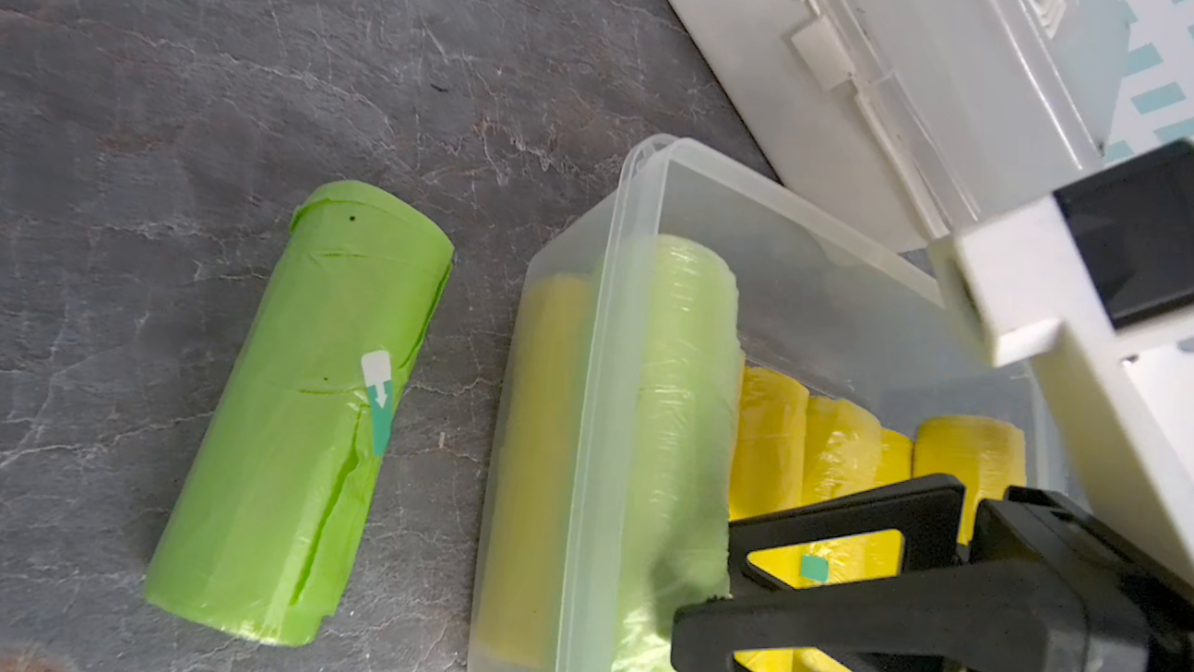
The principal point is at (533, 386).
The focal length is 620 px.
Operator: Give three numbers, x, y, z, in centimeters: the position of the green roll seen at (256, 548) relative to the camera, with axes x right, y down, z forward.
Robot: (-7.5, 4.2, 16.1)
